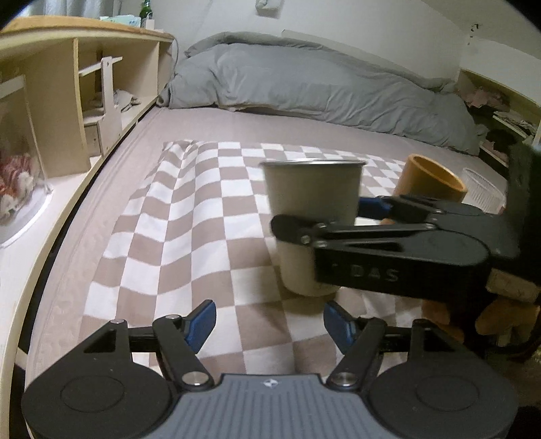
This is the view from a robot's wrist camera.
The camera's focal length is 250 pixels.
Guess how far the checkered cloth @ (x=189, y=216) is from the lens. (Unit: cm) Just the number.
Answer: 30
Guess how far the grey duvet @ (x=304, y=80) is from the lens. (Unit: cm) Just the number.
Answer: 90
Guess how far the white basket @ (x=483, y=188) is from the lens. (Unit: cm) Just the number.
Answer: 21
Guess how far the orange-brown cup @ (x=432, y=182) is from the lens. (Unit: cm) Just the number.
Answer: 18
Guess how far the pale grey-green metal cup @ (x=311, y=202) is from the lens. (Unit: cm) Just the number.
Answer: 16
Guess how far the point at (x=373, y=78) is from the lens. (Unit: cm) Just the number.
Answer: 106
